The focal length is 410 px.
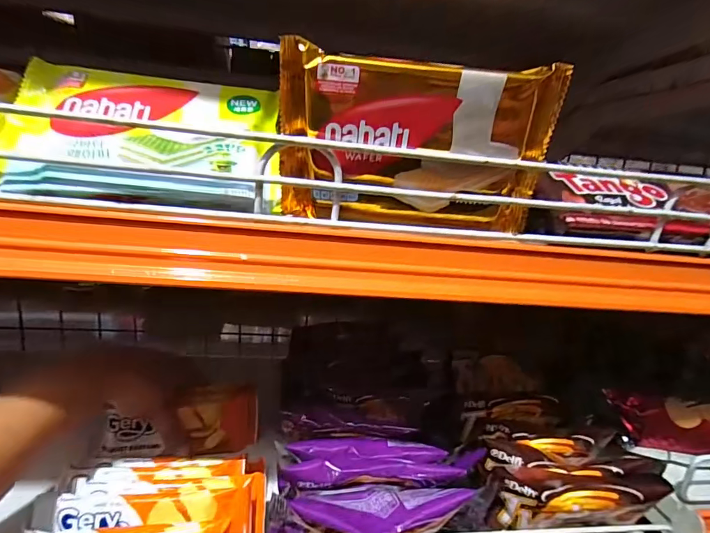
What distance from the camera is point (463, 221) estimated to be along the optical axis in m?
0.238

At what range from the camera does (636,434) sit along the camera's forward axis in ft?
1.181

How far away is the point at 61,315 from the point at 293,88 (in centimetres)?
57.2

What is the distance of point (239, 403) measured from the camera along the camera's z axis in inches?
16.32

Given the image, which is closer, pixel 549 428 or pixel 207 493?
pixel 207 493

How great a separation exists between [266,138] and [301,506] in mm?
209

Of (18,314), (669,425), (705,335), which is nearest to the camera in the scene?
(669,425)

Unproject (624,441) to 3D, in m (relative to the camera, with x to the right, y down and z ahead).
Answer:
(0.244, 0.159, 0.369)

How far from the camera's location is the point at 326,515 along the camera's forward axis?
0.244m

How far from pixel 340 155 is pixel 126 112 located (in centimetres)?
12.3

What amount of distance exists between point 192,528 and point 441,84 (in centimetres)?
30.1

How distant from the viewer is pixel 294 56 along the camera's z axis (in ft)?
0.628

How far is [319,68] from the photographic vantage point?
0.190m

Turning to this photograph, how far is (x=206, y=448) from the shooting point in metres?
0.387

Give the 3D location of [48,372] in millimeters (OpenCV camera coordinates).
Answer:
(-435, 151, 579)

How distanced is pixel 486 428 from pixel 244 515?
0.198 meters

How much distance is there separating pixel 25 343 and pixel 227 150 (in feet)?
1.862

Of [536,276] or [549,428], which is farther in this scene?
[549,428]

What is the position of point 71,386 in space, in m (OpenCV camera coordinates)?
(-0.417, 0.176, 0.600)

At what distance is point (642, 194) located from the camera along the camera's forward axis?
28.1cm

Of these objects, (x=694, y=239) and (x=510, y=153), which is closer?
(x=510, y=153)

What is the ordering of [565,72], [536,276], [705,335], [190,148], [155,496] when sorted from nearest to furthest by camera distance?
[565,72], [190,148], [536,276], [155,496], [705,335]
